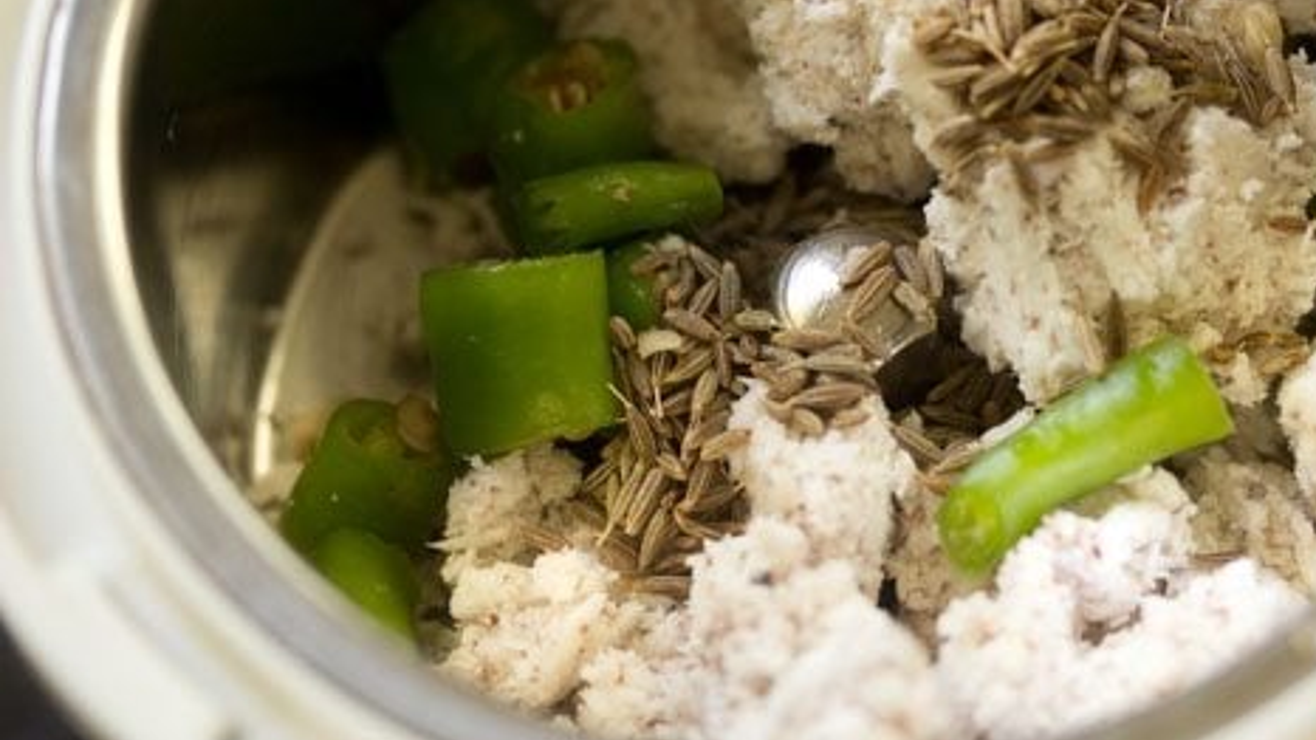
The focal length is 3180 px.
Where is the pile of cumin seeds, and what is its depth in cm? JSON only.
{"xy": [1094, 40], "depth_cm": 19.3}
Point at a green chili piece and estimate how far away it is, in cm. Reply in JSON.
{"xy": [1083, 447], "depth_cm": 18.9}
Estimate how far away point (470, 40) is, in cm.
22.2
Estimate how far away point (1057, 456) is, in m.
0.19
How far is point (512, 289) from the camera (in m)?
0.20
